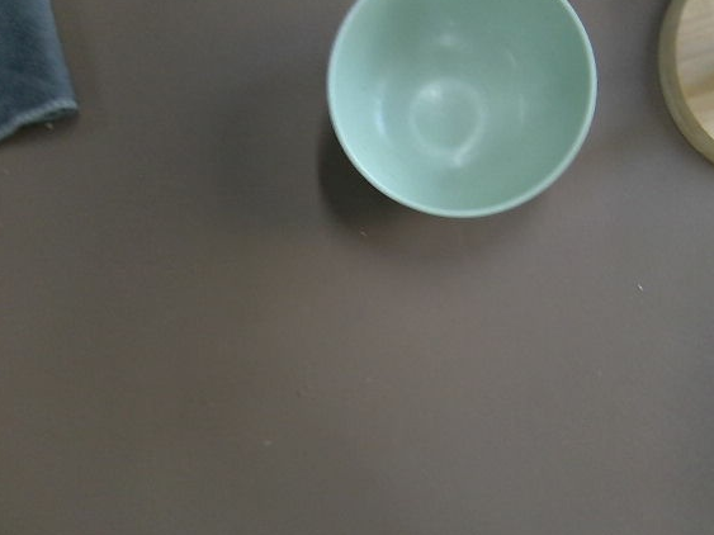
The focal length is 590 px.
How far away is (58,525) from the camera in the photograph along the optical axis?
13.29 inches

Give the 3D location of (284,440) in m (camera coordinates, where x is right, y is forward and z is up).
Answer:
(-0.042, 0.340, -0.101)

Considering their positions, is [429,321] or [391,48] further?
[429,321]

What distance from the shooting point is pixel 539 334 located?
0.342 metres

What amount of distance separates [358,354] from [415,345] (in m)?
0.034

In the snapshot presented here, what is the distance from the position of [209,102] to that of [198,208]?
61mm

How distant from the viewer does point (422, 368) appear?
0.341m

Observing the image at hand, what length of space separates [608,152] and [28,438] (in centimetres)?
37.5

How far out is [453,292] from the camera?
34.1cm

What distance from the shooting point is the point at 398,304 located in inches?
13.42

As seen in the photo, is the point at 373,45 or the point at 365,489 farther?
the point at 365,489

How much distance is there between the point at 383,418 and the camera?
13.42 inches

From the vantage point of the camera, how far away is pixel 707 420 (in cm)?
34.4

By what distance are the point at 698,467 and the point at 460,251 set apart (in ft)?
0.625

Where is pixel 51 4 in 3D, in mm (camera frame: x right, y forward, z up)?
(-175, 337, 150)

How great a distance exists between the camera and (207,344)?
1.112 ft

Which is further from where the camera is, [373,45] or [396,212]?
[396,212]

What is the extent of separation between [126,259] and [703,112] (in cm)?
34.0

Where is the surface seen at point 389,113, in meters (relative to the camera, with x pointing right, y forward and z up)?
(0.018, 0.323, 0.085)

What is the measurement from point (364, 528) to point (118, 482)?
0.145 meters

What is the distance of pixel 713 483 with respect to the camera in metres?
0.344
